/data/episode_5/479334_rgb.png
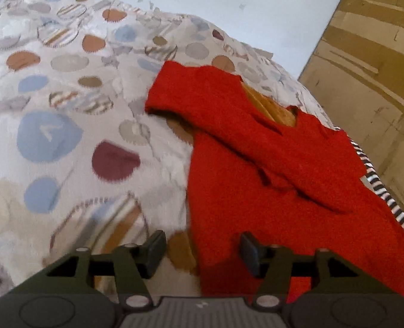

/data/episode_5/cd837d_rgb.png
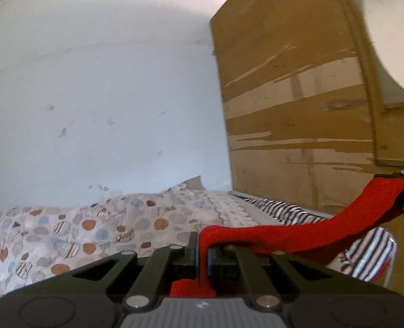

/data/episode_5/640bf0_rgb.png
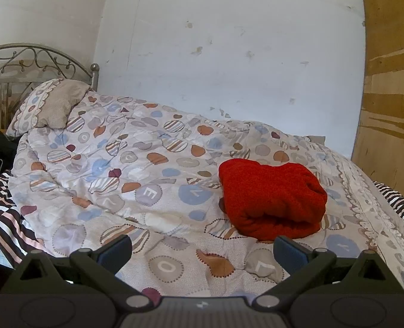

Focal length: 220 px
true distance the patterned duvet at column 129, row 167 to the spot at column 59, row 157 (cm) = 28.5
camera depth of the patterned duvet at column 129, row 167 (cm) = 57.6
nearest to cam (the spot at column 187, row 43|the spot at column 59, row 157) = spot at column 59, row 157
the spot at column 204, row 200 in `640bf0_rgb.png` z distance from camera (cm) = 44.7
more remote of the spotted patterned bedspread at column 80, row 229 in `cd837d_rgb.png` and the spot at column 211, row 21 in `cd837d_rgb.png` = spot at column 211, row 21 in `cd837d_rgb.png`
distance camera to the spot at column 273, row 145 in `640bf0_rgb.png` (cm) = 79.8
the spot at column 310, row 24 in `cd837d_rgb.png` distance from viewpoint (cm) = 90.1
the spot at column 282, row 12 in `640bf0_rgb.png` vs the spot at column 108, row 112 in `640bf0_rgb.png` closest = spot at column 108, row 112 in `640bf0_rgb.png`
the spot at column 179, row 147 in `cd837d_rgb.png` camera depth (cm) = 184.7
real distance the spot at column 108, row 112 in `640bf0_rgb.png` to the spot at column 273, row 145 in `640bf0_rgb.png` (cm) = 68.0
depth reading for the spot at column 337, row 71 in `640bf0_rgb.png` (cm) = 143.1
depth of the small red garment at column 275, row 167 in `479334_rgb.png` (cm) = 23.9
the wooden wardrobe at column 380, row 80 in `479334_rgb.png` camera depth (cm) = 78.9
